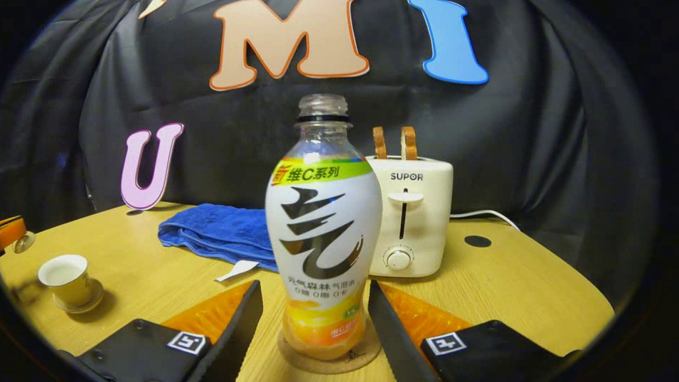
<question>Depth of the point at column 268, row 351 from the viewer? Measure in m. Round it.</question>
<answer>0.15 meters</answer>
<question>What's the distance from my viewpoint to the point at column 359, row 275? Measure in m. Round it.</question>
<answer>0.11 meters</answer>
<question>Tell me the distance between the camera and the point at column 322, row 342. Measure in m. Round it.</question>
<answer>0.12 meters</answer>
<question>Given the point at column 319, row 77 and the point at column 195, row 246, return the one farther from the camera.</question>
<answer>the point at column 319, row 77</answer>
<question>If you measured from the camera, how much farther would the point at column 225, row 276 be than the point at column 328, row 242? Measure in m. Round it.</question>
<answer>0.17 meters</answer>
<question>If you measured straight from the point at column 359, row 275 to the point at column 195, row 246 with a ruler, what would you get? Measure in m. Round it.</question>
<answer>0.34 meters</answer>
